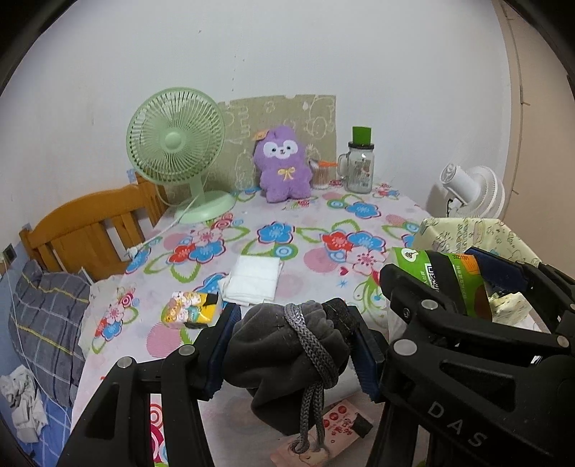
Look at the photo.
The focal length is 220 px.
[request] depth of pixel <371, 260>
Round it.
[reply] Roughly 14 inches.
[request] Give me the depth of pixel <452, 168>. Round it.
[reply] Roughly 24 inches.
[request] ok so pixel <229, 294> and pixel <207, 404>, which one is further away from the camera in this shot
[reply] Pixel <229, 294>.
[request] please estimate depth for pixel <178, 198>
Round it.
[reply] Roughly 25 inches.
